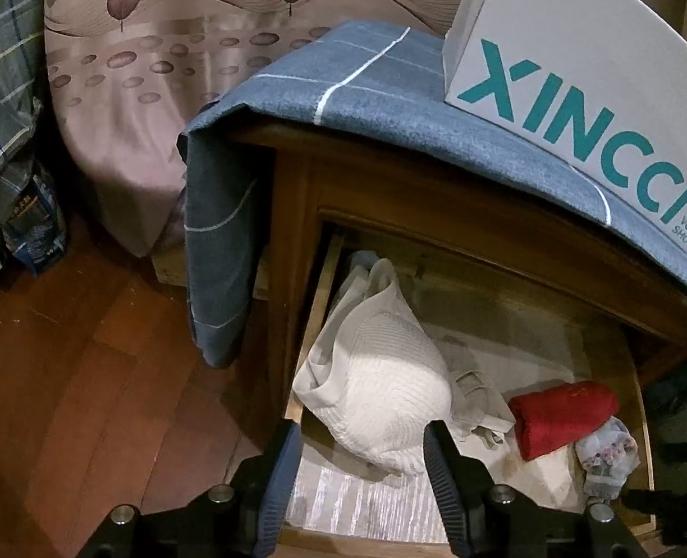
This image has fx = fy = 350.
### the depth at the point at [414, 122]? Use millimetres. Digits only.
119

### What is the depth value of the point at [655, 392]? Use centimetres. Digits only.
28.6

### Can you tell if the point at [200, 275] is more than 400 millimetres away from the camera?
no

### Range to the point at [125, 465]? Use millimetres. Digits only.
401

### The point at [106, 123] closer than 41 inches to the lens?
yes

